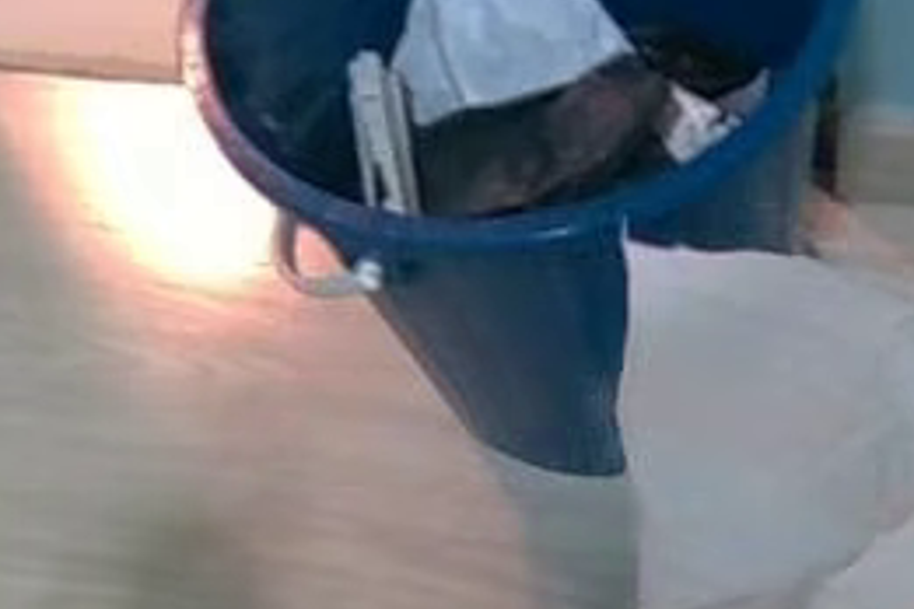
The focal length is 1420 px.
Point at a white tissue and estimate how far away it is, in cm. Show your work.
Pixel: (495, 33)
Endpoints: (395, 59), (597, 4)
Size in the image = √((597 − 395)² + (59 − 4)²) = 209 px
Real size ≈ 10.7 cm
Depth = focal length × real size ÷ size in the image = 1420 × 10.7 ÷ 209 = 72.7 cm
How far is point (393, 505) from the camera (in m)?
0.789
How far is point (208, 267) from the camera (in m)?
0.882
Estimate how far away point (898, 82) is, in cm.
74.7
